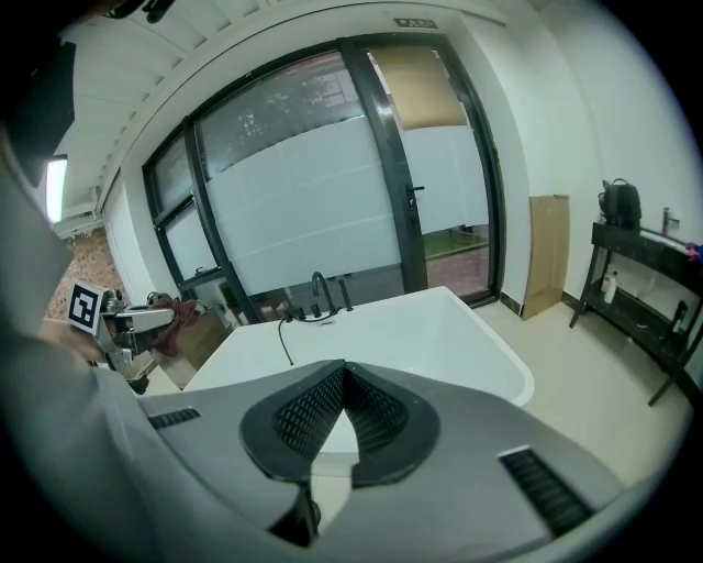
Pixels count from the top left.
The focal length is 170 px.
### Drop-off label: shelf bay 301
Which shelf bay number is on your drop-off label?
The drop-off label says shelf bay 301.

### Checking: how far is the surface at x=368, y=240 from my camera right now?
about 1.26m

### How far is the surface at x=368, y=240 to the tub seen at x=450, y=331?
about 0.85m

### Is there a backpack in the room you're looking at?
Yes, there is.

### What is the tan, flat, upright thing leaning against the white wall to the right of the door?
It looks like a sheet of cardboard or a thin board.

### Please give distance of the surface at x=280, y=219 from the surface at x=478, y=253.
about 1.69m

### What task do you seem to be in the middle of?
Unclear; the gripper is empty over a bathtub.

